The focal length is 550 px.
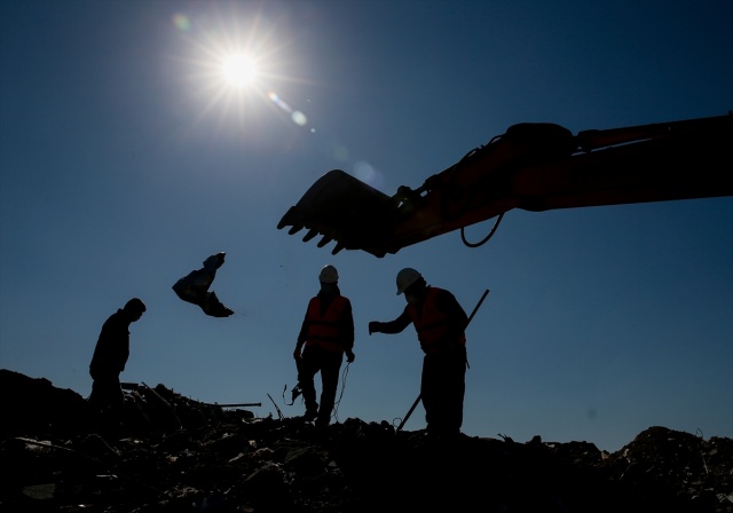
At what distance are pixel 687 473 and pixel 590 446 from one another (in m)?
1.15

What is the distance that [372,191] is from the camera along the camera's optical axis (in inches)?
205

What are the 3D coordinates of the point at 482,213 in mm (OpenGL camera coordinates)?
(907, 335, -4277)

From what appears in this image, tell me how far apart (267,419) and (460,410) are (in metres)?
2.45

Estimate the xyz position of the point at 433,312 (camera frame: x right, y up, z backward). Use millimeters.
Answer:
(699, -580, -5719)

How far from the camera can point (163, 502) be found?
11.7 feet

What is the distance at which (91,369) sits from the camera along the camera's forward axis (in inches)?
313

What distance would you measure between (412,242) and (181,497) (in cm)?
273

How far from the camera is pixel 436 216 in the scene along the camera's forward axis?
462cm

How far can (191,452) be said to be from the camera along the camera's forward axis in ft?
15.8

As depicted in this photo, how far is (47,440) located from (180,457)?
5.46ft

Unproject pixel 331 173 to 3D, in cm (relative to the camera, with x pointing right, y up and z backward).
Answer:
(-33, 79, -519)

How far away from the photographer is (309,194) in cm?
523

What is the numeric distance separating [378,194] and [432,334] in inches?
63.1

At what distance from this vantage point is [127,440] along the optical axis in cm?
557

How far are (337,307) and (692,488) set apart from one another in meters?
4.09

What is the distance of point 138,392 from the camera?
29.6ft

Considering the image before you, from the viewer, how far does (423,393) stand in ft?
18.9
